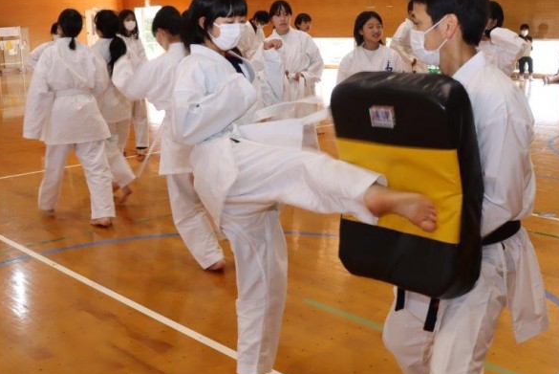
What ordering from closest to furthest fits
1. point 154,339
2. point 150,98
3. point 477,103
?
point 477,103
point 154,339
point 150,98

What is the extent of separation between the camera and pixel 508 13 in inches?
686

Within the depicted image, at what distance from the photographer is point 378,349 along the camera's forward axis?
395 cm

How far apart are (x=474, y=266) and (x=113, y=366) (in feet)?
7.22

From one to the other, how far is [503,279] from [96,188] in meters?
4.57

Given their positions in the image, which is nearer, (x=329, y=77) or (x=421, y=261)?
(x=421, y=261)

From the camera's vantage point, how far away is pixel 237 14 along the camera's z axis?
10.7ft

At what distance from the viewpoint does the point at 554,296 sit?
4580 mm

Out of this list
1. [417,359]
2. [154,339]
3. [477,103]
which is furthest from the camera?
[154,339]

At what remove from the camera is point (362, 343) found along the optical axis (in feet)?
13.2

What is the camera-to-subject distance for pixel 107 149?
7.21 m

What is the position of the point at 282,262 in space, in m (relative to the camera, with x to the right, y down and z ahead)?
(0.01, 0.34, 3.31)

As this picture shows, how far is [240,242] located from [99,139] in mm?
3676

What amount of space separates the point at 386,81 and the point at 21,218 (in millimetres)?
5237

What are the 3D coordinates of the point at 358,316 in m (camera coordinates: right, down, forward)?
(0.46, 0.76, 4.38)

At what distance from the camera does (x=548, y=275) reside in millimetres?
4944

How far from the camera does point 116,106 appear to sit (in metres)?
7.76

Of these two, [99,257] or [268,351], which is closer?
[268,351]

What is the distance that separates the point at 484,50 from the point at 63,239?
13.9 ft

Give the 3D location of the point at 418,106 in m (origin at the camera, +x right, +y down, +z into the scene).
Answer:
(0.39, -0.23, 2.14)

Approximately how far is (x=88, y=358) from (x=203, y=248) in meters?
1.52

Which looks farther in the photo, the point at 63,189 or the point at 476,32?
the point at 63,189

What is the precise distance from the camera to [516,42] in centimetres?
705
